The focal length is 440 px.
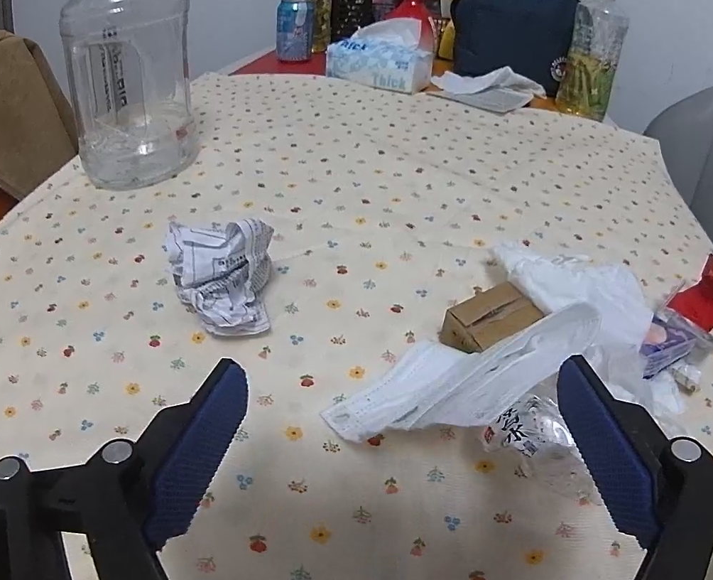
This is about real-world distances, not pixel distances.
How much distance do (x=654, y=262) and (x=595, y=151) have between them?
226mm

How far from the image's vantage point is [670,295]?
27.5cm

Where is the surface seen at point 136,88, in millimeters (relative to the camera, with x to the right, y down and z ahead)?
(-187, -159, 301)

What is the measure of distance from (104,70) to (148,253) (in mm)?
158

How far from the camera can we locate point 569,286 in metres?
0.222

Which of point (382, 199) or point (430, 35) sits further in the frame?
point (430, 35)

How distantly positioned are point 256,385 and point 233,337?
0.114 ft

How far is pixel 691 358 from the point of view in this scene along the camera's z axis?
22.5 centimetres

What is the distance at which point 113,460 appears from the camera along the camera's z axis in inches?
2.73

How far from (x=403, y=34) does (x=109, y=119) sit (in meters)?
0.427

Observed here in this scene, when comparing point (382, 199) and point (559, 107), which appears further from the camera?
point (559, 107)

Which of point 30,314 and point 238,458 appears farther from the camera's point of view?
point 30,314

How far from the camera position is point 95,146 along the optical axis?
31.8 cm

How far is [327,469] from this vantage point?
0.598ft

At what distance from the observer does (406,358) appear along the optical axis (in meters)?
0.223

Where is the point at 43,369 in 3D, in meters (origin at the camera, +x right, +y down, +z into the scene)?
(-0.180, 0.050, 0.201)

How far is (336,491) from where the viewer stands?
0.174m
